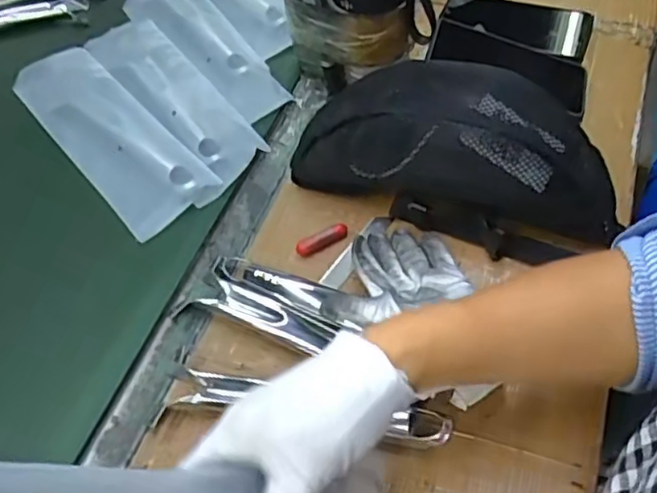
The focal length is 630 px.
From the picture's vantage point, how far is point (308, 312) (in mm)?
500

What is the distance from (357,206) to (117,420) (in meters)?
0.265

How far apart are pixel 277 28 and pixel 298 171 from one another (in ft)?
0.747

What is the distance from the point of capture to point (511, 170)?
1.638 feet

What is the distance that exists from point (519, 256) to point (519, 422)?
0.155 m

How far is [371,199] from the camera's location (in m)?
0.575

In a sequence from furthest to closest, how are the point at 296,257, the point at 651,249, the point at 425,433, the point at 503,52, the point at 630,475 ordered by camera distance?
the point at 503,52 → the point at 296,257 → the point at 425,433 → the point at 651,249 → the point at 630,475

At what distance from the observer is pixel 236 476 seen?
308 mm

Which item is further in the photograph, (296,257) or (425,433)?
(296,257)

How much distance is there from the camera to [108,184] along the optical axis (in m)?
0.629

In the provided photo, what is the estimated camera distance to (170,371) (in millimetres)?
503

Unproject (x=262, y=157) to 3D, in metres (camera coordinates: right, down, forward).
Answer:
(-0.064, -0.087, 0.624)

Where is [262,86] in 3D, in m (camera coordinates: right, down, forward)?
(-0.069, -0.170, 0.679)

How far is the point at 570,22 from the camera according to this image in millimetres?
703

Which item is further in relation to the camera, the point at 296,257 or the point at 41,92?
the point at 41,92

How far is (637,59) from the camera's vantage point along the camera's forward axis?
65.1 cm

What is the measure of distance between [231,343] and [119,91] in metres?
0.332

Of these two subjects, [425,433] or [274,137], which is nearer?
[425,433]

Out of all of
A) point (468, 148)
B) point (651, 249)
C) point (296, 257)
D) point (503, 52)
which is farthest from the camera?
point (503, 52)

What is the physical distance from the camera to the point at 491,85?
54.8 cm

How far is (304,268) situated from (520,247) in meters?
0.188

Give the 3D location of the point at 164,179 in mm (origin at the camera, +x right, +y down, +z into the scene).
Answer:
(-155, -64, 615)

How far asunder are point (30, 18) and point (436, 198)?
578 millimetres
